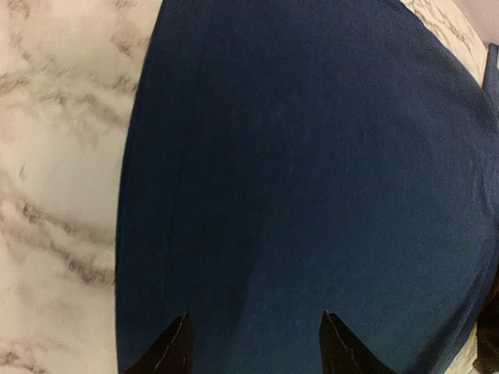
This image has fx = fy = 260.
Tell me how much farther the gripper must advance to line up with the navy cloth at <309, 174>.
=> 82 millimeters.
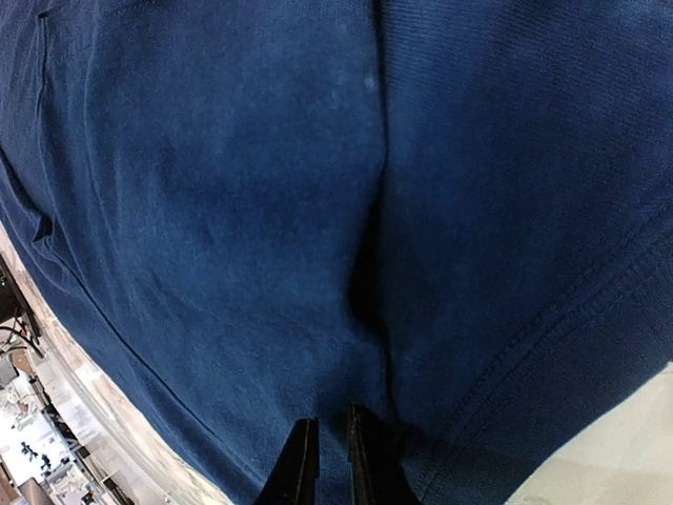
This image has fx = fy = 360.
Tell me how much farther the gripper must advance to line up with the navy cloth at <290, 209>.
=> 9 millimeters.
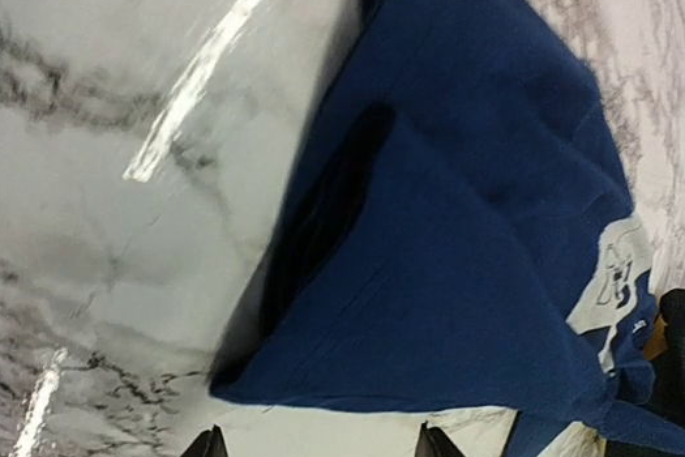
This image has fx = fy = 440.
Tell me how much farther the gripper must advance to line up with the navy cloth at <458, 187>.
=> 76 millimeters.
